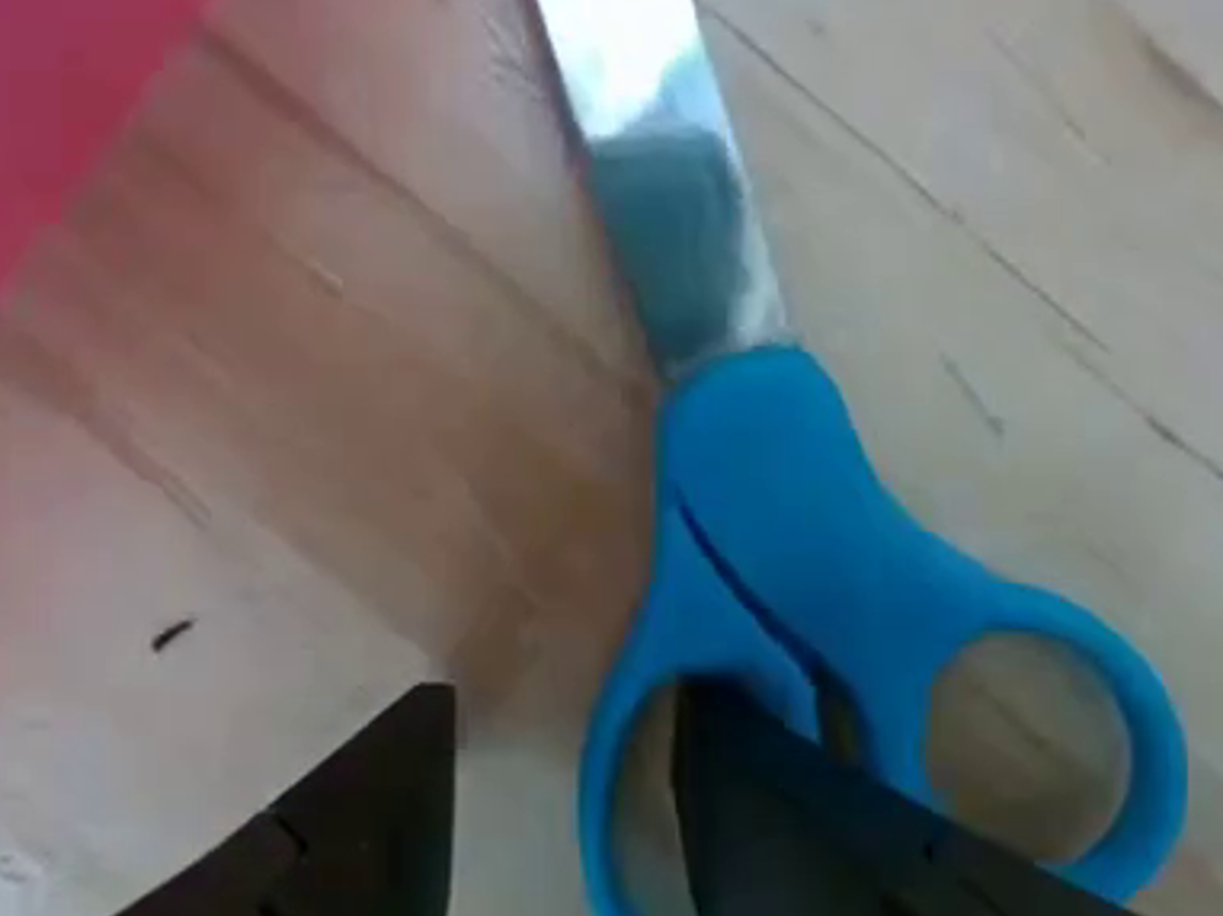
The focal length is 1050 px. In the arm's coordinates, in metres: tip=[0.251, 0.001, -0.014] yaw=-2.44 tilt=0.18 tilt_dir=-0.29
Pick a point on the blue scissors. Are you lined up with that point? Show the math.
Blue scissors: pixel (824, 661)
Spot straight below the gripper: (571, 726)
Gap right in the picture: about 0.026 m
Gap up in the picture: about 0.009 m
Picture right, in the arm's axes = (cos(yaw), sin(yaw)) = (cos(-2.44), sin(-2.44)) = (-0.764, -0.645)
Picture up, in the arm's axes = (-sin(yaw), cos(yaw)) = (0.645, -0.764)
Move = gap right * picture right + gap up * picture up = 0.026 * (-0.764, -0.645) + 0.009 * (0.645, -0.764) = (-0.014, -0.024) m
Target = tip + move = (0.251, 0.001) + (-0.014, -0.024) = (0.237, -0.023) m
Distance to move = sqrt((-0.014)^2 + (-0.024)^2) = 0.028 m
Lined up (within 0.02 m)? 0.028 >= 0.02, so no
